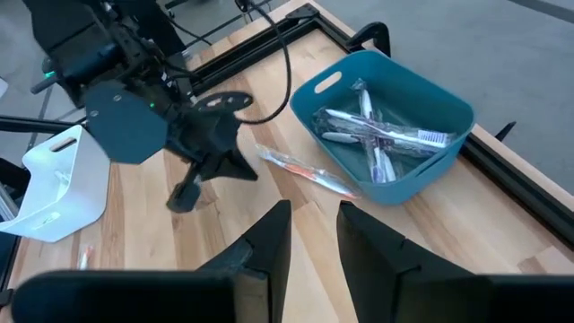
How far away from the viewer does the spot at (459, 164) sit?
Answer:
about 35.4cm
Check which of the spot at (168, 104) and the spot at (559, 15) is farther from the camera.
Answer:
the spot at (559, 15)
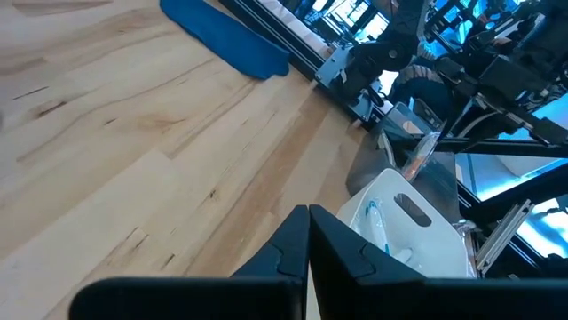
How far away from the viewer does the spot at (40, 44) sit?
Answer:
about 27.5cm
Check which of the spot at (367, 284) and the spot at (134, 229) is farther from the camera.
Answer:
the spot at (134, 229)
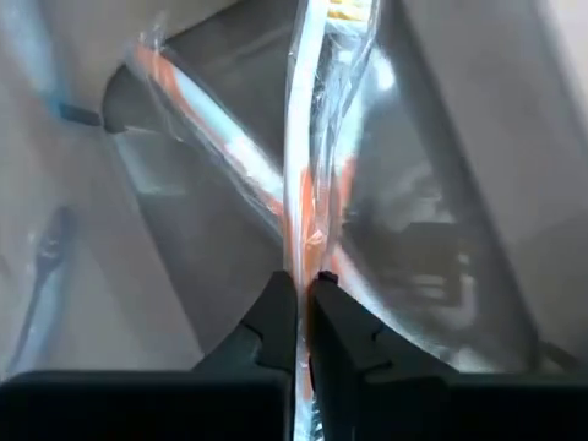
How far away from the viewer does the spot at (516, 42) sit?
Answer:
about 14.2cm
